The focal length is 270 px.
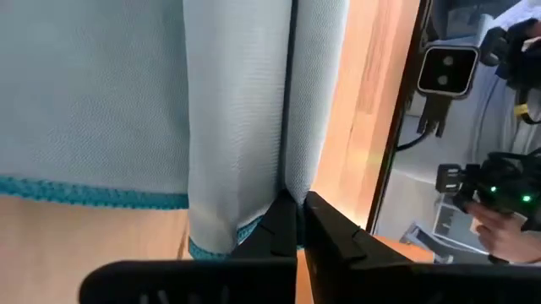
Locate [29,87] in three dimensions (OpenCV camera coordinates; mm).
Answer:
(-64, -18, 71)

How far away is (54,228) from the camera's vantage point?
0.263 ft

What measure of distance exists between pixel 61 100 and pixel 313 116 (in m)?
0.082

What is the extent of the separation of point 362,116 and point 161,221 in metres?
0.179

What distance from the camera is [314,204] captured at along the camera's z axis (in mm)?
87

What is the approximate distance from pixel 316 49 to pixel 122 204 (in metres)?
0.090

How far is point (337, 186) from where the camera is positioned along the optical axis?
0.749 feet

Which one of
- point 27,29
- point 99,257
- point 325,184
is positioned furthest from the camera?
point 325,184

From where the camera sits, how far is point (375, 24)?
201 mm

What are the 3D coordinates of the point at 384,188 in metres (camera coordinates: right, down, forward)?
(0.125, 0.038, 0.307)

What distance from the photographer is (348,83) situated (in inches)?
7.66

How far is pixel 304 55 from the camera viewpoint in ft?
0.342

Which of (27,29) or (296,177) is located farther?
(296,177)

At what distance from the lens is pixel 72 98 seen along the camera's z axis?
0.078 meters

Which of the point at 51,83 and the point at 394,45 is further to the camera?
the point at 394,45

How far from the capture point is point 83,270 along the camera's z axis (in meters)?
0.089

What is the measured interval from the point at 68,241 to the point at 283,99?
8.6cm

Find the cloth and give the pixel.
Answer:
(241, 143)
